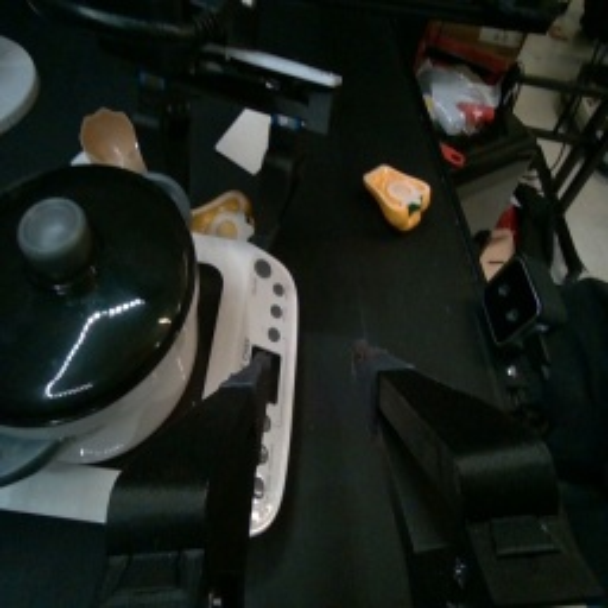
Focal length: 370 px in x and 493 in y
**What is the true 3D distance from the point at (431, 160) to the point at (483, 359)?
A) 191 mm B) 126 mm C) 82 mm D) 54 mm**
A

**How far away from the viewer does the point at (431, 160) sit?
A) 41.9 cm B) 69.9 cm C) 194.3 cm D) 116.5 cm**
A

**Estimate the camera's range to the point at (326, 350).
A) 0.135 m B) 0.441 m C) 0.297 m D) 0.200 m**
C

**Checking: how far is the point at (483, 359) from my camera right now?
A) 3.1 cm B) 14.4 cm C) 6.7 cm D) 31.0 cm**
D

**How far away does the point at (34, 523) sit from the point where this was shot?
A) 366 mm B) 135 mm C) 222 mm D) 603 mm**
C

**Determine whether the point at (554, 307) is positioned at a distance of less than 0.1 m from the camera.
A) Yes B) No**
B

